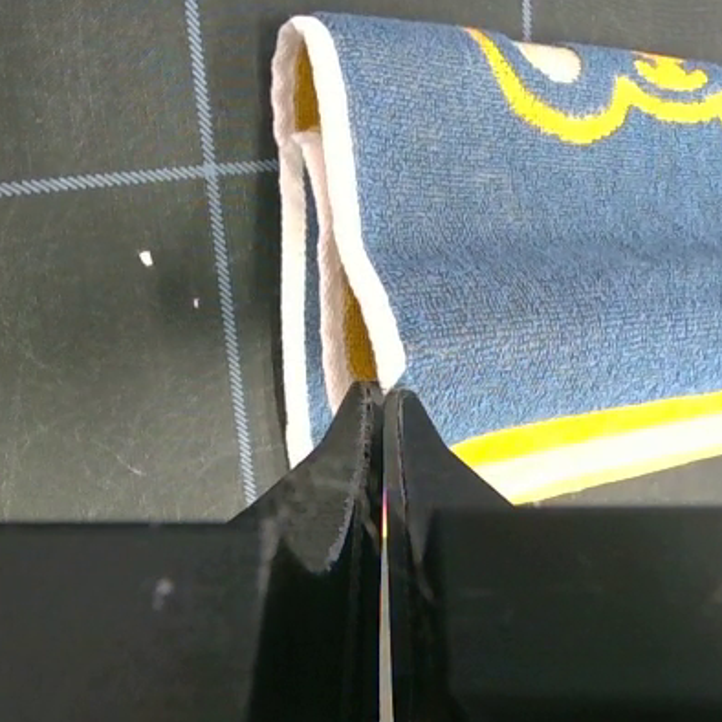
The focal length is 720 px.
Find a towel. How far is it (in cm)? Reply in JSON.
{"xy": [537, 237], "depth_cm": 19.6}
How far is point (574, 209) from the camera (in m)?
0.206
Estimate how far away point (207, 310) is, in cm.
19.4
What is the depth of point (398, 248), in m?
0.172
